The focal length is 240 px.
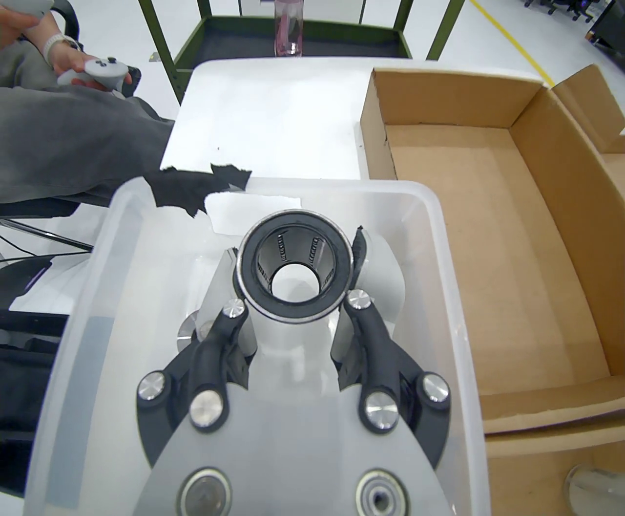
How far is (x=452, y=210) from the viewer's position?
9.63 inches

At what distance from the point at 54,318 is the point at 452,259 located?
678 mm

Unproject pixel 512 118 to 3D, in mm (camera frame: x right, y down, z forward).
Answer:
(272, -170, 281)

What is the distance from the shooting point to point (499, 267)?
219 mm

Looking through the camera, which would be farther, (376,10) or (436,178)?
(376,10)

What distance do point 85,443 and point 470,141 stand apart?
443 mm

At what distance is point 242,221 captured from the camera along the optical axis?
178 millimetres

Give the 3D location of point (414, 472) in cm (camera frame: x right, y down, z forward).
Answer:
(2.4, 4.8, 4.7)

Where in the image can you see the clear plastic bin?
(434, 210)

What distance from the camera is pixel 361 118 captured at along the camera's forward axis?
0.296m

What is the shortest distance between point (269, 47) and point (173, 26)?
1.643m

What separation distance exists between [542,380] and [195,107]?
49.9 cm

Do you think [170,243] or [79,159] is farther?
[79,159]

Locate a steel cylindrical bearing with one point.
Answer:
(295, 267)

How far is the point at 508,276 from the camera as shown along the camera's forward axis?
0.215m

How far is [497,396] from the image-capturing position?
16.8cm

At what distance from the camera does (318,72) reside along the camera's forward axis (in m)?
0.351

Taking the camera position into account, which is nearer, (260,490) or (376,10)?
(260,490)

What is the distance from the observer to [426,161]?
273 millimetres
